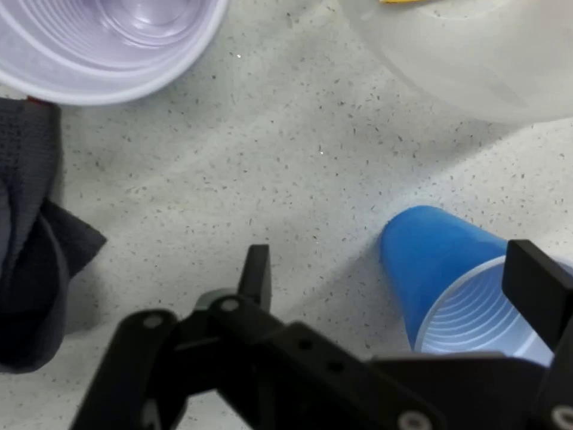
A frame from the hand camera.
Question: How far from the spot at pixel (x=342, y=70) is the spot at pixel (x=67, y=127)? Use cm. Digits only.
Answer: 16.4

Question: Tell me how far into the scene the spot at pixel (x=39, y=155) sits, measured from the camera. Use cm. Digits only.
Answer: 25.2

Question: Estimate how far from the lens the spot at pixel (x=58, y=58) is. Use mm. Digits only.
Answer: 145

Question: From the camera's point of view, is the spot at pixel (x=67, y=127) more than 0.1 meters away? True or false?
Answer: true

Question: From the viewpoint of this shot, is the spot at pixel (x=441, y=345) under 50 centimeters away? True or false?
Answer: true

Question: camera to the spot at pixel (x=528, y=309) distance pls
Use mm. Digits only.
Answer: 140

